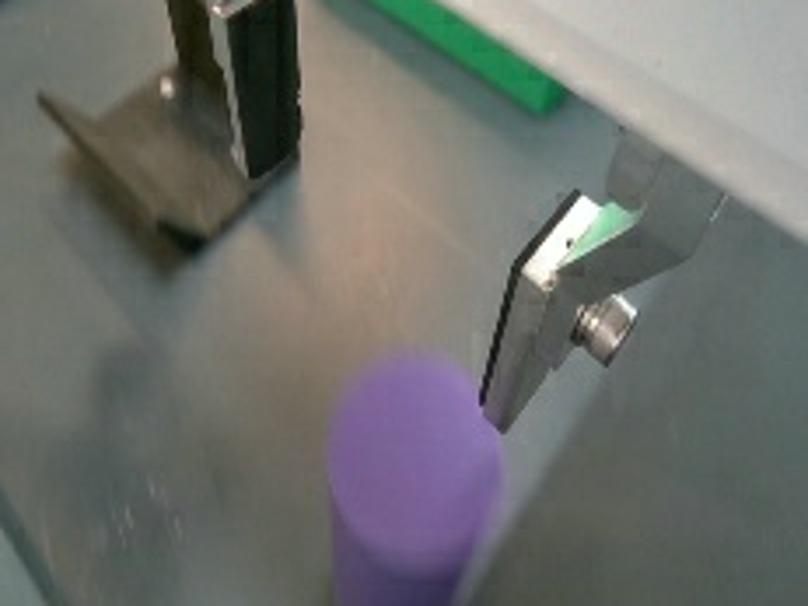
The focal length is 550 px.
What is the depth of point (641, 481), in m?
0.211
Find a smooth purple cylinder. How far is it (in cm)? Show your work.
Location: (414, 460)
Endpoints: (334, 513), (491, 513)
Size in pixels = 491 − 334 = 157 px
Real size ≈ 4.2 cm
Depth = focal length × real size ÷ size in pixels = 550 × 4.2 ÷ 157 = 14.7 cm
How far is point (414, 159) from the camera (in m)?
0.357
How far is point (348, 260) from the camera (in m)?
0.320
